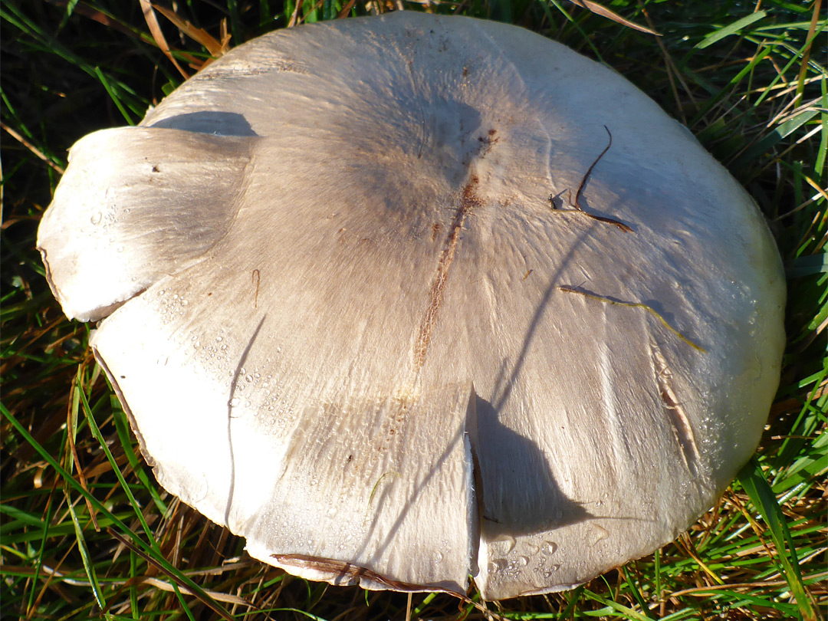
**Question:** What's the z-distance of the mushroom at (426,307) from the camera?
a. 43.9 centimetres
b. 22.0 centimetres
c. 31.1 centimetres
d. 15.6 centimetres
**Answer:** d

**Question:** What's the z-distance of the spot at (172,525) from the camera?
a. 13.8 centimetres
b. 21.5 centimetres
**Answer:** b

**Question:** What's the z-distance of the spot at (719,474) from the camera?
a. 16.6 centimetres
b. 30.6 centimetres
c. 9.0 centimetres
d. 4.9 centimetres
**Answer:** a

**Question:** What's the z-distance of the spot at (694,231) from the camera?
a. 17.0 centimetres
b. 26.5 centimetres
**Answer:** a

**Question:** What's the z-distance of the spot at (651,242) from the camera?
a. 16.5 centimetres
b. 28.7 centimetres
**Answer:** a

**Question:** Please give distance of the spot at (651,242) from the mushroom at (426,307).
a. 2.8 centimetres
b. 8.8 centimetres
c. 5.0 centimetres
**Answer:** c

